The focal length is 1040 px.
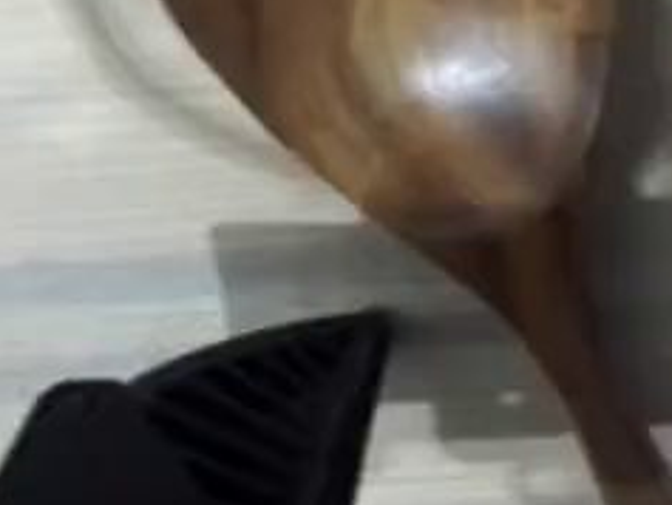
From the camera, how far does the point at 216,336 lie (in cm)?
21.4

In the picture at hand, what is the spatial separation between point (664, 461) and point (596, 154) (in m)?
0.066

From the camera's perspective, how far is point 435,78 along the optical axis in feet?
0.482

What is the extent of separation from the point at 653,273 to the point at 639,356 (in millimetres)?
19

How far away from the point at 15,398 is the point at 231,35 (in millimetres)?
103

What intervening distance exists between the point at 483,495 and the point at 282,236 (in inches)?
2.93

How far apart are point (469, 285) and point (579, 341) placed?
2.3 cm

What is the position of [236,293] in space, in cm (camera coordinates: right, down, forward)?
(-1.8, 0.8, 20.9)

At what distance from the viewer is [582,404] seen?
7.75 inches

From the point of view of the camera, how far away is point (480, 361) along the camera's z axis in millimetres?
210

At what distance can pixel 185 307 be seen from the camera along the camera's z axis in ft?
0.694

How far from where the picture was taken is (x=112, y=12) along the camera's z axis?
0.606 ft

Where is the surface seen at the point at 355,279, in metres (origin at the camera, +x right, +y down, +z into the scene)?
(0.004, 0.005, 0.204)

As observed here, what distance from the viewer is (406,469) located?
0.225 meters

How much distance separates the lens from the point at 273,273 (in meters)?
0.206

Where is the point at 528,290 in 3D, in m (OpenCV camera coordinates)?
(0.035, 0.007, 0.188)

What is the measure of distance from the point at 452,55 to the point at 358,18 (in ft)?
0.047

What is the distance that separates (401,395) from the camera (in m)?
0.216
